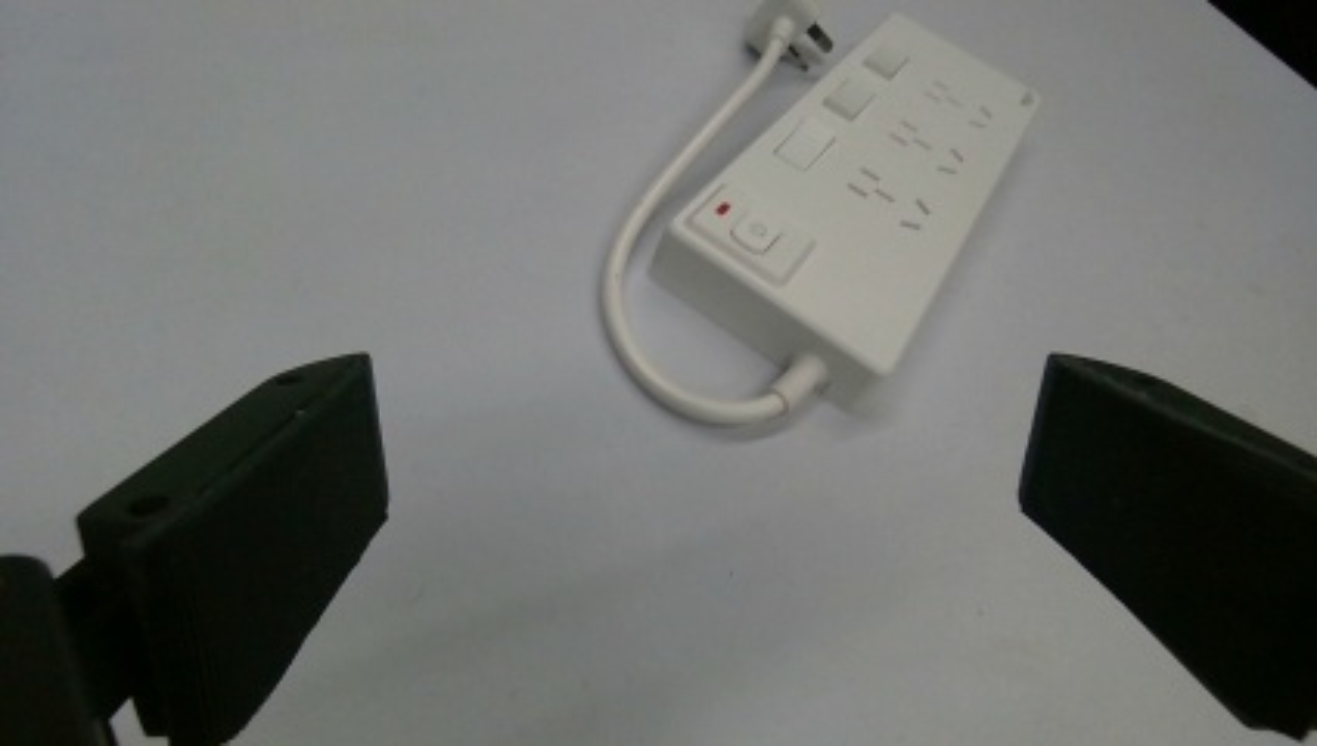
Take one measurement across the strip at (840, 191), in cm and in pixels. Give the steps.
Physical size ≈ 8.2 cm
Edges: (755, 142), (951, 256)
Apparent size = √((951 - 755)² + (256 - 142)²) = 227 px
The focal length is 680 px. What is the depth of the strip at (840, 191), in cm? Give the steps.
Distance = focal length · physical size / apparent size = 680 · 8.2 / 227 = 24.6 cm
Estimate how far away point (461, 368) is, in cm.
20.0
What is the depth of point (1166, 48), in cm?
45.2
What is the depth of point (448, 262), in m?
0.219
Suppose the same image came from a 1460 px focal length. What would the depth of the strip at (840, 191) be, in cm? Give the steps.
Distance = focal length · physical size / apparent size = 1460 · 8.2 / 227 = 52.7 cm
